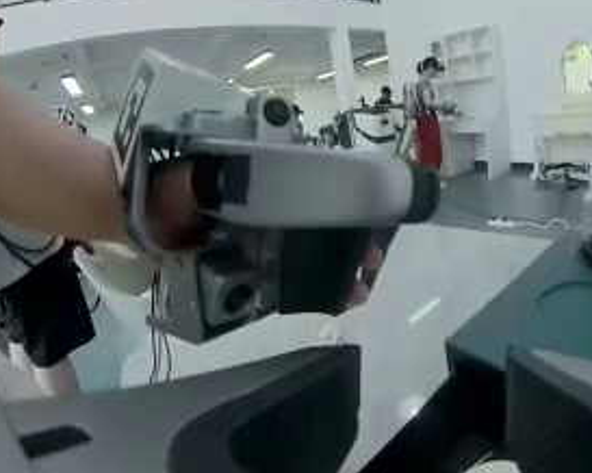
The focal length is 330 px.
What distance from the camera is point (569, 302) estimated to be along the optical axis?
19.8 cm

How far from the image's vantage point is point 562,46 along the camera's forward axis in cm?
238.1

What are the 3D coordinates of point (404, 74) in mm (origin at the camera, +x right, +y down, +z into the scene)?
(1493, -2456, 4399)

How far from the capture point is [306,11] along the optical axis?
13.537 feet

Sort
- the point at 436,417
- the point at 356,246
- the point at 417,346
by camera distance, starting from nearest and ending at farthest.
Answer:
the point at 356,246 < the point at 436,417 < the point at 417,346

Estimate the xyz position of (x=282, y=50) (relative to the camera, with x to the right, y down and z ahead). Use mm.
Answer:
(-395, -3039, 5189)

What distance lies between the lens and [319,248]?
0.162 meters

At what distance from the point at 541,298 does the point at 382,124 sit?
419.1cm

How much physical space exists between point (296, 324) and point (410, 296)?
6.90 inches

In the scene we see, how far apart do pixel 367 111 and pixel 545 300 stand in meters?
4.219

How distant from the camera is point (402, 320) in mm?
428

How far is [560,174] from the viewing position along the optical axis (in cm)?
264.0

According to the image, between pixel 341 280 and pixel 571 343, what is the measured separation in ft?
0.550

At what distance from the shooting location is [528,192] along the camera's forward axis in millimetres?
2598

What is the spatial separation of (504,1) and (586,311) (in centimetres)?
438.6

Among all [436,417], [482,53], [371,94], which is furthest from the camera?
[371,94]

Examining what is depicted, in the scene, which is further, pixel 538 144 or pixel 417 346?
pixel 538 144

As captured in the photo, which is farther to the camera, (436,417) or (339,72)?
(339,72)

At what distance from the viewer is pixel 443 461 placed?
0.747 ft

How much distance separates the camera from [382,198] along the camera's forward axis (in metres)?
0.107

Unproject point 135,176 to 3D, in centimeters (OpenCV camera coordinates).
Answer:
(-7.9, -2.7, 16.6)

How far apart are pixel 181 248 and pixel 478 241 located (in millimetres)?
559

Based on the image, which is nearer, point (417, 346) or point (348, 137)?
point (417, 346)
